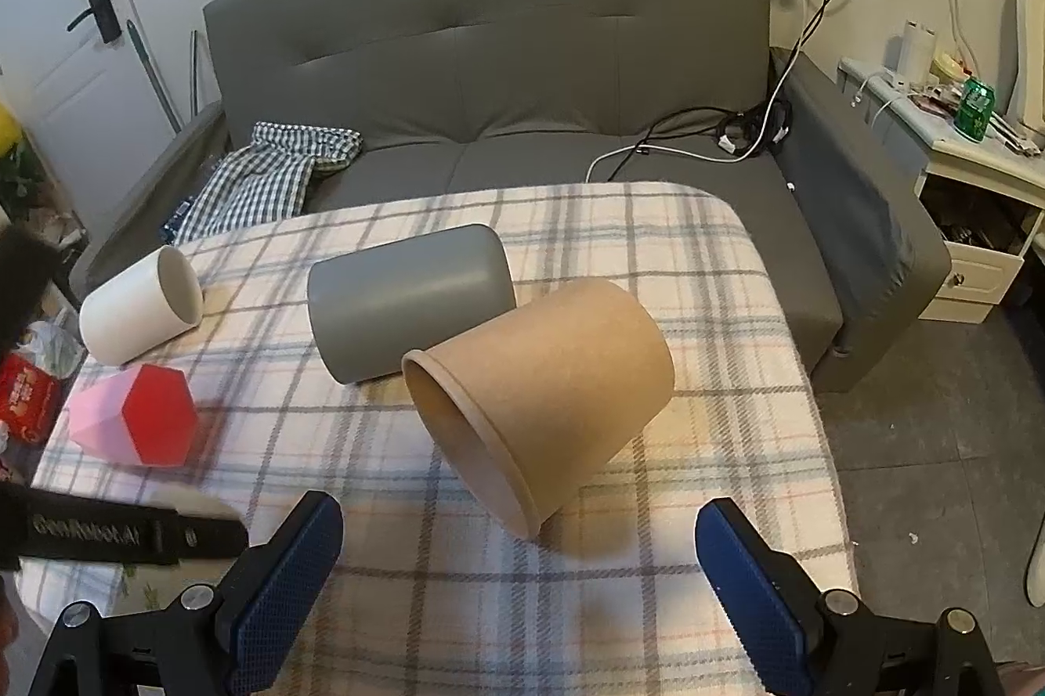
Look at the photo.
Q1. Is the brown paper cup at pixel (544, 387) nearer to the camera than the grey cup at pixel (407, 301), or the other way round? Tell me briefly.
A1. Looks like the brown paper cup.

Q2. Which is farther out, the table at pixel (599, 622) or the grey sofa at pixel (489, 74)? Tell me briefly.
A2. The grey sofa, it's more distant.

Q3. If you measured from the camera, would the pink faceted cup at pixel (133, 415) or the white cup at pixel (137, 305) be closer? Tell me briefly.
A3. The pink faceted cup.

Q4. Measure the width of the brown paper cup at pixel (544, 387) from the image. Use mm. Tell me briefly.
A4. I'd say 69 mm.

